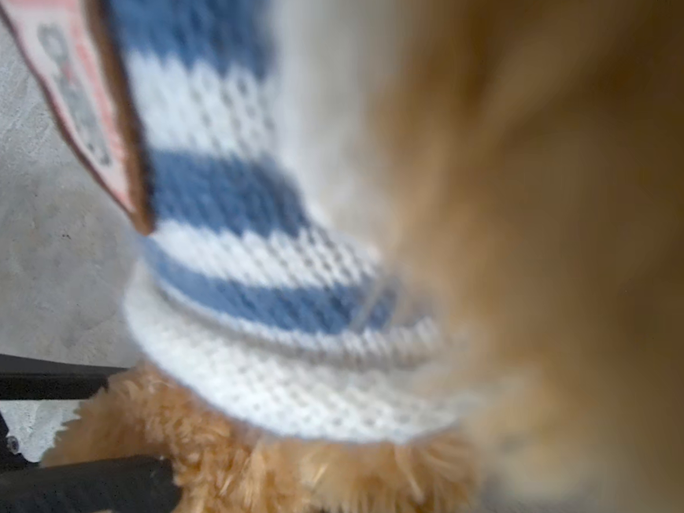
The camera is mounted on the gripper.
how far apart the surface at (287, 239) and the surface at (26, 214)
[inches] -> 11.5 in.
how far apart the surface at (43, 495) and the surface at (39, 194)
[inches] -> 9.1 in.
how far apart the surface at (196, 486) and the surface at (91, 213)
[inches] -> 7.3 in.
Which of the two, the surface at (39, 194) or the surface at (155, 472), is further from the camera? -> The surface at (39, 194).
